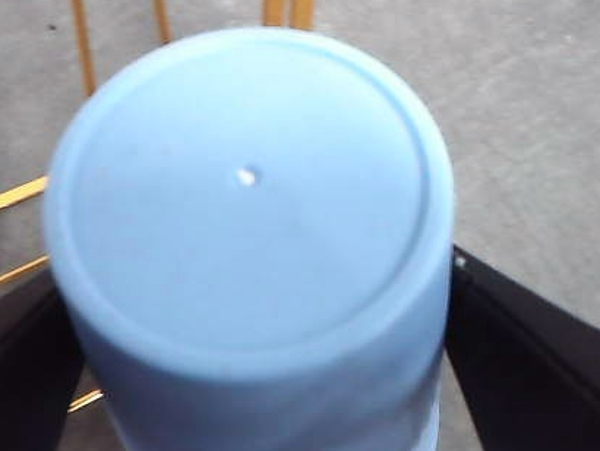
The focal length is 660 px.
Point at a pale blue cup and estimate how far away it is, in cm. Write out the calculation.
Pixel: (249, 208)
Edges: (50, 255), (450, 255)
Apparent size = 450 - 50 = 400 px
Real size ≈ 5.2 cm
Depth = focal length * real size / apparent size = 660 * 5.2 / 400 = 8.6 cm
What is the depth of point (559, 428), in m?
0.09
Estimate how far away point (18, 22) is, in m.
0.32
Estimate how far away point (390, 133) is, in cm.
9.5
